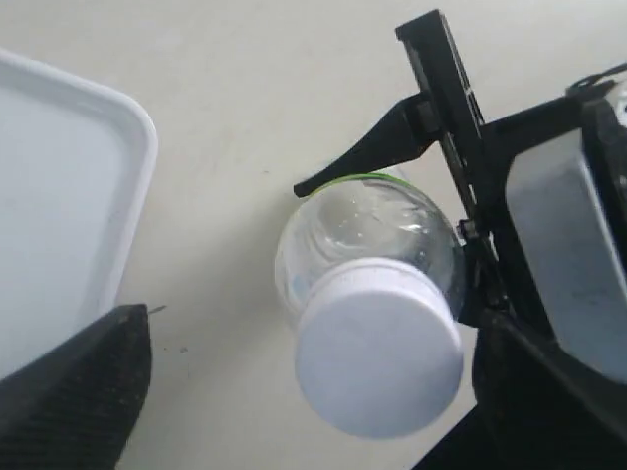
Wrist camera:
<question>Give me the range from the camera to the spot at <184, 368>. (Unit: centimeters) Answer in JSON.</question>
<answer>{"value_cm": 33.0}</answer>
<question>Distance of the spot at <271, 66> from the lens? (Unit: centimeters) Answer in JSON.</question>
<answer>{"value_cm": 32.2}</answer>
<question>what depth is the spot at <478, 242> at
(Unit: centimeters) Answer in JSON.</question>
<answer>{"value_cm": 21.3}</answer>
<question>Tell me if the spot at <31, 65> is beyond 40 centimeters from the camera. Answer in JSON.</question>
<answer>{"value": false}</answer>
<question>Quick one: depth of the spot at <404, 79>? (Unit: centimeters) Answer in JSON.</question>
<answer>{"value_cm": 34.4}</answer>
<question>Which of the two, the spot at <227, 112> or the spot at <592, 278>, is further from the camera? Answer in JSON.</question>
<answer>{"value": "spot at <227, 112>"}</answer>
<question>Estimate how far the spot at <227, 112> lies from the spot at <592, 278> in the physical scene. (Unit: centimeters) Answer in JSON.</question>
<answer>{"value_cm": 24.2}</answer>
